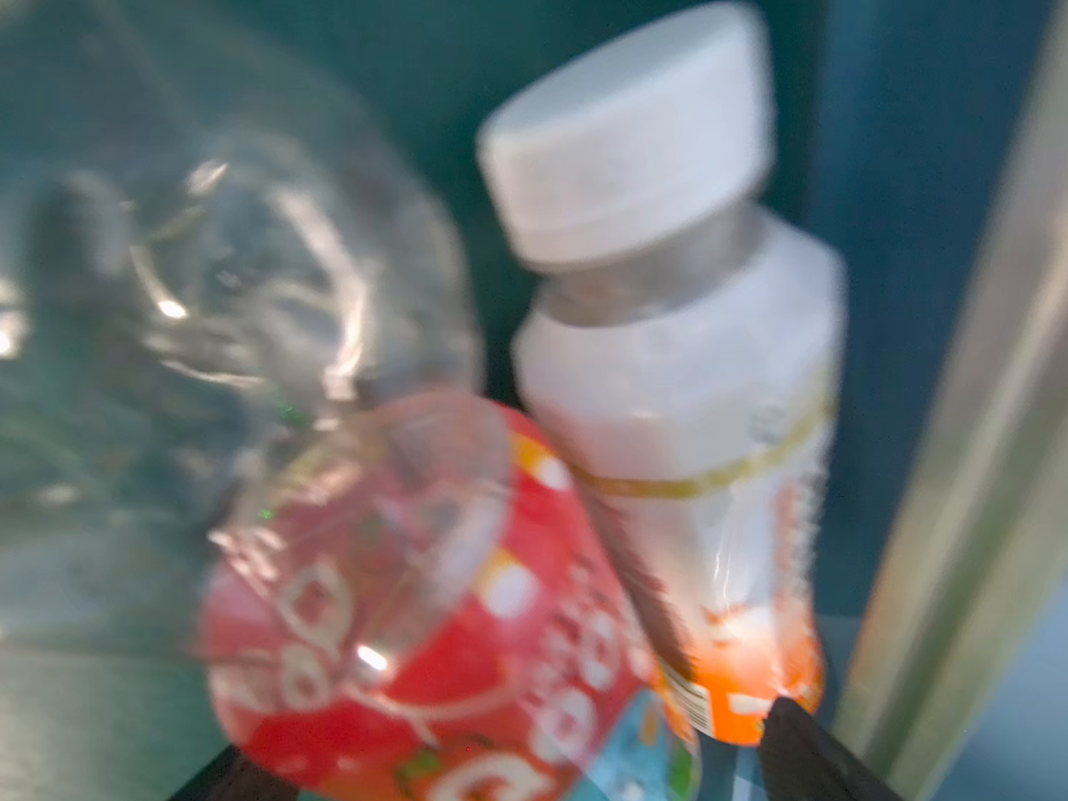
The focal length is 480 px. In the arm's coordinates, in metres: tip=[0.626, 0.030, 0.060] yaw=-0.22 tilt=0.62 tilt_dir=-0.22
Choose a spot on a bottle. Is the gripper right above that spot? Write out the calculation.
Bottle: pixel (678, 343)
Spot straight below the gripper: (525, 724)
Error right in the image ≈ 0.022 m
Error up in the image ≈ 0.068 m
Image right, in the arm's axes = (cos(yaw), sin(yaw)) = (cos(-0.22), sin(-0.22)) = (0.976, -0.218)
Image up, in the arm's axes = (-sin(yaw), cos(yaw)) = (0.218, 0.976)
Move = error right × image right + error up × image up = 0.022 × (0.976, -0.218) + 0.068 × (0.218, 0.976) = (0.036, 0.062) m
Goal = tip + move = (0.626, 0.030) + (0.036, 0.062) = (0.662, 0.092) m
Distance to move = √(0.036² + 0.062²) = 0.072 m
Lined up (within 0.02 m)? 0.072 ≥ 0.02, so no
